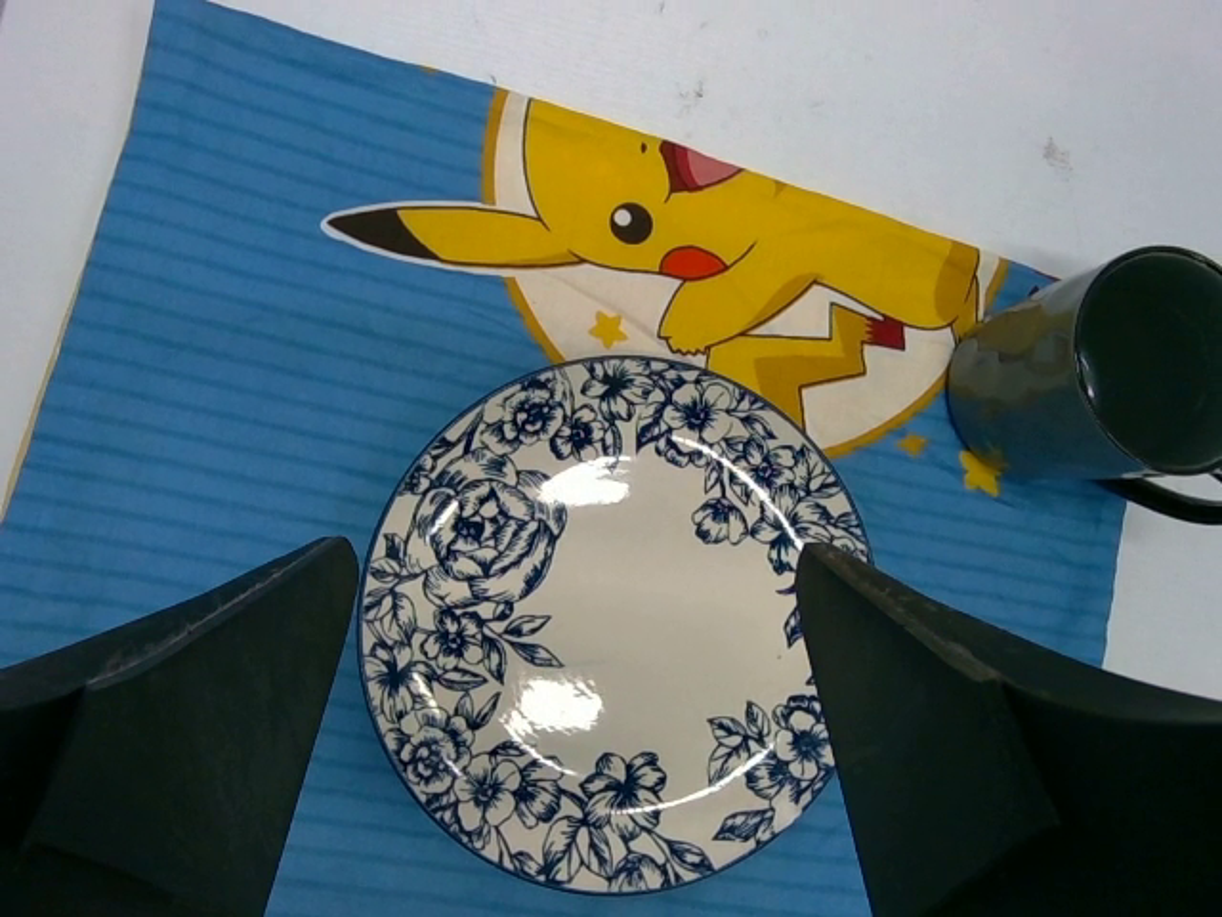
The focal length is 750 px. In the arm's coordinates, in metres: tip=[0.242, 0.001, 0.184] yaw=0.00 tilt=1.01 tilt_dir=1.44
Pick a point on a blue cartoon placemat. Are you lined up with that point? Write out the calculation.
Blue cartoon placemat: pixel (191, 344)
Going straight down, the gripper lands at: (511, 553)
Gap right in the image ≈ -0.128 m
Gap up in the image ≈ 0.081 m
Image right, in the arm's axes = (cos(yaw), sin(yaw)) = (cos(0.00), sin(0.00)) = (1.000, 0.000)
Image up, in the arm's axes = (-sin(yaw), cos(yaw)) = (0.000, 1.000)
Move = gap right × image right + gap up × image up = -0.128 × (1.000, 0.000) + 0.081 × (0.000, 1.000) = (-0.128, 0.081) m
Target = tip + move = (0.242, 0.001) + (-0.128, 0.081) = (0.114, 0.082) m
Distance to move = √((-0.128)² + 0.081²) = 0.151 m
Lined up (within 0.02 m)? 0.151 ≥ 0.02, so no
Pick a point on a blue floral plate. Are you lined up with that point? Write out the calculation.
Blue floral plate: pixel (611, 621)
Going straight down, the gripper lands at: (511, 553)
Gap right in the image ≈ 0.043 m
Gap up in the image ≈ -0.028 m
Image right, in the arm's axes = (cos(yaw), sin(yaw)) = (cos(0.00), sin(0.00)) = (1.000, 0.000)
Image up, in the arm's axes = (-sin(yaw), cos(yaw)) = (0.000, 1.000)
Move = gap right × image right + gap up × image up = 0.043 × (1.000, 0.000) + (-0.028) × (0.000, 1.000) = (0.043, -0.028) m
Target = tip + move = (0.242, 0.001) + (0.043, -0.028) = (0.285, -0.027) m
Distance to move = √(0.043² + (-0.028)²) = 0.051 m
Lined up (within 0.02 m)? 0.051 ≥ 0.02, so no
